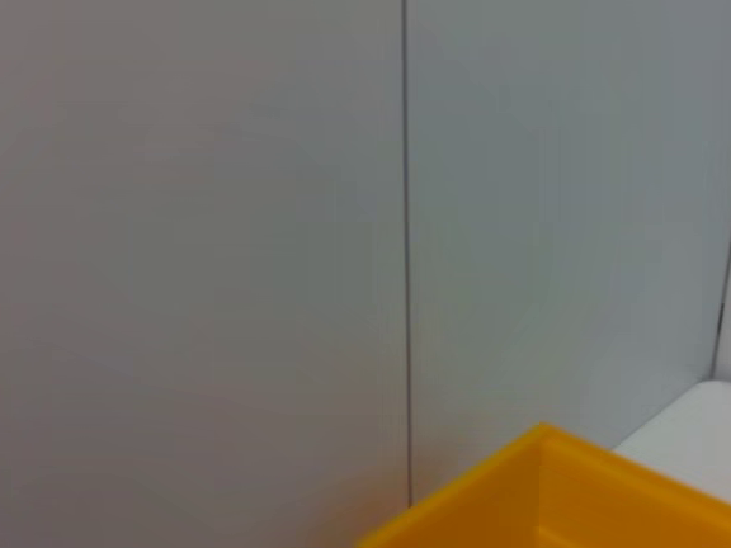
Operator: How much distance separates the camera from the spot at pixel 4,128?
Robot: Approximately 0.236 m.
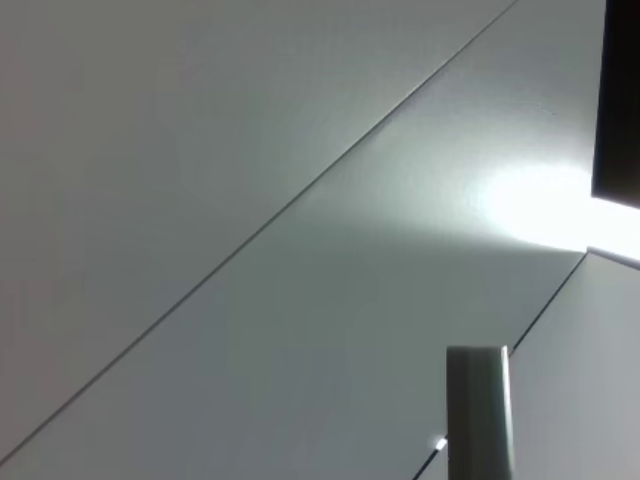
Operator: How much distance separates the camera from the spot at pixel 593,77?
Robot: Approximately 0.982 m.
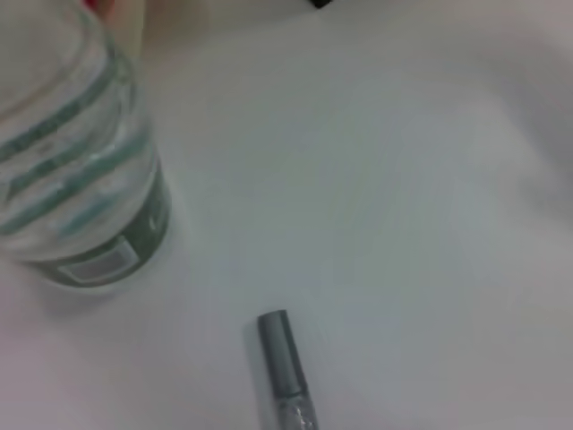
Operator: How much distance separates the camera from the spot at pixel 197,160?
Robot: Approximately 0.247 m.
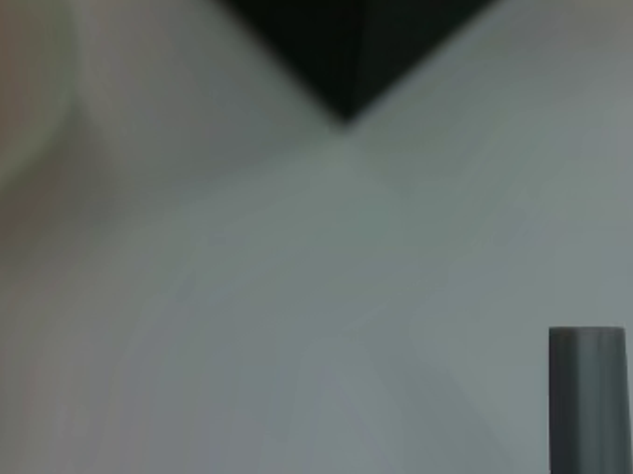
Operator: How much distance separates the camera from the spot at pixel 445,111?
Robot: Approximately 0.276 m.
